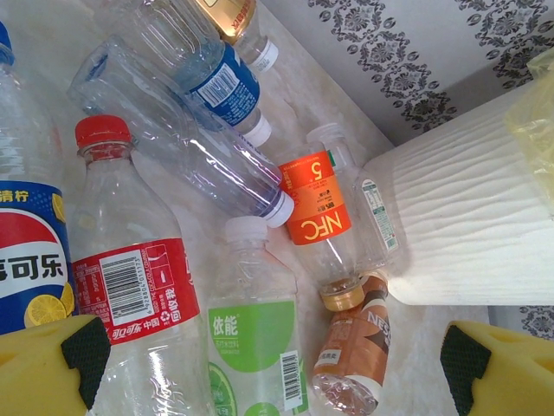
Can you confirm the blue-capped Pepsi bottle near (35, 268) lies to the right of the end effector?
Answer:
no
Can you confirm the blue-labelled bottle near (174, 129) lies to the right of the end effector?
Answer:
no
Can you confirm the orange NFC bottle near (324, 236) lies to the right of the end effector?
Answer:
yes
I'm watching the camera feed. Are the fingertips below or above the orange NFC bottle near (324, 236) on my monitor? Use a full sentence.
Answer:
In the photo, the fingertips are below the orange NFC bottle near (324, 236).
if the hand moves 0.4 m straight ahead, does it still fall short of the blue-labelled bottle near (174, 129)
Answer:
no
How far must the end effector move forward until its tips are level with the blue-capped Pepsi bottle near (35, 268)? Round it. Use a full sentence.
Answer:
For the fingertips to be even with the blue-capped Pepsi bottle near (35, 268), the arm must advance 0.05 m.
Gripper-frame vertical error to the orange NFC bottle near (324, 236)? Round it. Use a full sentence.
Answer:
The up/down offset of the orange NFC bottle near (324, 236) from the tool axis, in gripper coordinates, is 0.08 m down.
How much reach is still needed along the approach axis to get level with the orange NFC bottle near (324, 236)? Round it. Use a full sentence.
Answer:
Depth-wise, along the approach, the orange NFC bottle near (324, 236) lies in front of the fingers by 0.19 m.
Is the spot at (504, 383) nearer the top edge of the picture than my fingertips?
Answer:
No.
